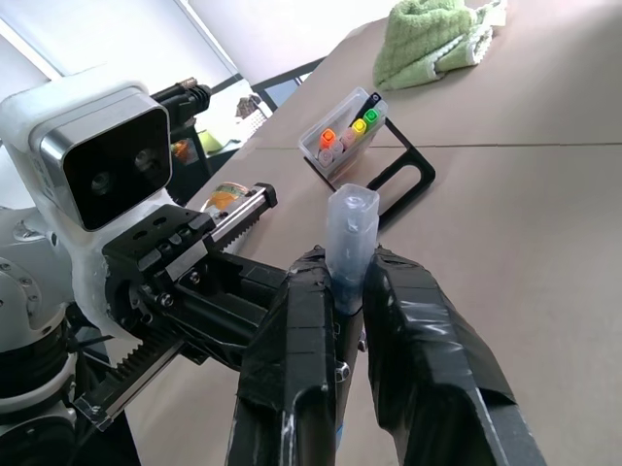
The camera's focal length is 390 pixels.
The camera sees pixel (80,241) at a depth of 0.149 m.
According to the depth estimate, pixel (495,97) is 0.346 m from the camera.
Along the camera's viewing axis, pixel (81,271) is 0.153 m out.
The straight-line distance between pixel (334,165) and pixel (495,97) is 0.163 m.
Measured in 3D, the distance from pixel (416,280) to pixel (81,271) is 0.136 m.
